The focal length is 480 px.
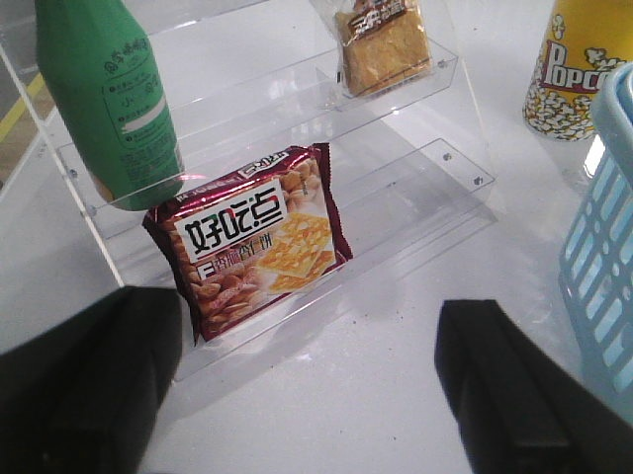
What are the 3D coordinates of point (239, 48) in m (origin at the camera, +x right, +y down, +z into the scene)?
(-0.111, -0.238, 0.696)

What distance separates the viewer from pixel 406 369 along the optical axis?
1.261 ft

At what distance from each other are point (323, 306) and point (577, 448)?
360mm

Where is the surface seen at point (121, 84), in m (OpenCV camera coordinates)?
(-0.114, -0.076, 0.285)

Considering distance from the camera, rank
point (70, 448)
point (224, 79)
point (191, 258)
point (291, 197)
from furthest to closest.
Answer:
point (224, 79) → point (291, 197) → point (191, 258) → point (70, 448)

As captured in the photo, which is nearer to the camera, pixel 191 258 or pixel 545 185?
pixel 191 258

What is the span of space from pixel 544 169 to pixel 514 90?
5.79 inches

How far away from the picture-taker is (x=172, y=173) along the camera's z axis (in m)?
0.353

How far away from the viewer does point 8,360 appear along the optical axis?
7.8cm

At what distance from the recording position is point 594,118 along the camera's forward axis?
1.044ft

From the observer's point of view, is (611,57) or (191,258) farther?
(611,57)

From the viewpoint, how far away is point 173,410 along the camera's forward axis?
0.366 m

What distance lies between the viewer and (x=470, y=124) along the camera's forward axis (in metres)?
0.586

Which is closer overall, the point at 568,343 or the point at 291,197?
the point at 291,197

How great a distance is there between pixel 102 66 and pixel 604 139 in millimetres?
305

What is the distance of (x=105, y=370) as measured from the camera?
81 mm

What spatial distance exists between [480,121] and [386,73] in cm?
21.0

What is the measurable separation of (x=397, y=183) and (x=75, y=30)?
34.2 centimetres

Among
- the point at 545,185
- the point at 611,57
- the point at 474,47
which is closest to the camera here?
the point at 611,57

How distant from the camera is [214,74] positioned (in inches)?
25.79

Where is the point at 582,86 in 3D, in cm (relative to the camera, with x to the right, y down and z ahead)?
(27.3, -13.3, 50.4)

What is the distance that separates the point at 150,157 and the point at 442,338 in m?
0.272

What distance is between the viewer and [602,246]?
0.353m
